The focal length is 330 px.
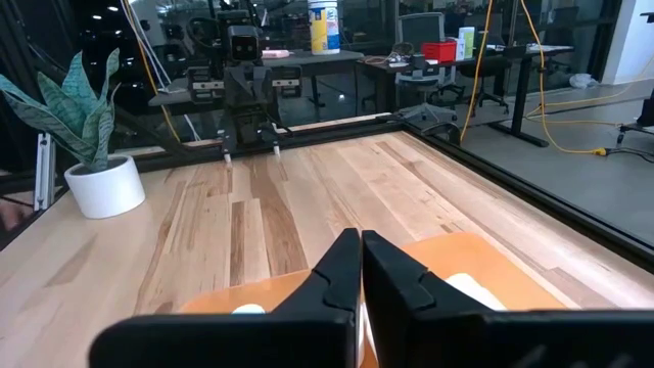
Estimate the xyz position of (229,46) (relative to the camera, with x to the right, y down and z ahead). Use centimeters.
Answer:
(-16.7, -22.5, 53.6)

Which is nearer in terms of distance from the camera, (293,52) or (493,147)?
(293,52)

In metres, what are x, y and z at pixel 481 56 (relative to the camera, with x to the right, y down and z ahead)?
(1.092, -0.937, 2.403)

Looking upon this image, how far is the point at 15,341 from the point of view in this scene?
301 millimetres

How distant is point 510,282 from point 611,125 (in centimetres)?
385.9

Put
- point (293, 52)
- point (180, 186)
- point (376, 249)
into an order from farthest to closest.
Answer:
1. point (293, 52)
2. point (180, 186)
3. point (376, 249)

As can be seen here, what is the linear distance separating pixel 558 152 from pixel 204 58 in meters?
2.965

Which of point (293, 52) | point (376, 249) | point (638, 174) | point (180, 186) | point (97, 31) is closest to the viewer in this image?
point (376, 249)

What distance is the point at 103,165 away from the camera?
19.71 inches

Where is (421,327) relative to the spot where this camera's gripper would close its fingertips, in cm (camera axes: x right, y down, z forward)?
(0.4, 0.5, -5.6)

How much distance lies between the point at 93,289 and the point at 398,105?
3332 millimetres

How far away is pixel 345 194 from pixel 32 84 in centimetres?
56.1

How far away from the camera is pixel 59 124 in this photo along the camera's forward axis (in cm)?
44.7

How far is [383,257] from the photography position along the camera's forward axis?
0.083 metres

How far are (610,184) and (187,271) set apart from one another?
267.8 centimetres

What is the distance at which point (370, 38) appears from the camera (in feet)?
11.048

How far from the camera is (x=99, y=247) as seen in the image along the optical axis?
43.1 centimetres

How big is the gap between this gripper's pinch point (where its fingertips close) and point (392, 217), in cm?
34.6

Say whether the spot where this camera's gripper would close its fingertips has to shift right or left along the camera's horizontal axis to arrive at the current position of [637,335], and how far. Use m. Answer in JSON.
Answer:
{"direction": "right", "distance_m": 0.022}

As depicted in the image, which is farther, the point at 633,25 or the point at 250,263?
the point at 633,25

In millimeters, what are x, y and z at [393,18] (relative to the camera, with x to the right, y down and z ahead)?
(616, -1658, 3289)

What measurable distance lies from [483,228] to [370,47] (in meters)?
3.236

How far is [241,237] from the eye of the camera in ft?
1.411

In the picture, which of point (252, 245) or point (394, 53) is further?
point (394, 53)

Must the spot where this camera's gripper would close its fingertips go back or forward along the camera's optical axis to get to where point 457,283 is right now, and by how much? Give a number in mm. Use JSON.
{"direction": "forward", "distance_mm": 165}

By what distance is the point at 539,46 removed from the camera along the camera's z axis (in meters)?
2.614

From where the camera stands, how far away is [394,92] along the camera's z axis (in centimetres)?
321.1
